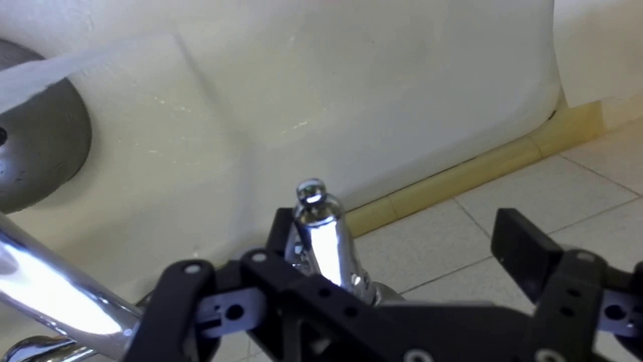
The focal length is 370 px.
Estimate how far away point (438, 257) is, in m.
0.31
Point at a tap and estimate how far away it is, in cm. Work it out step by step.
Location: (47, 289)
Edge pixels: (36, 321), (74, 267)
Span in pixels = √((74 − 36)² + (321 − 267)²) = 66 px
Physical span ≈ 2.7 cm
Distance = focal length × physical span ÷ span in pixels = 370 × 2.7 ÷ 66 = 15.1 cm
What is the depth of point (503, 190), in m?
0.34
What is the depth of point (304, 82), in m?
0.47
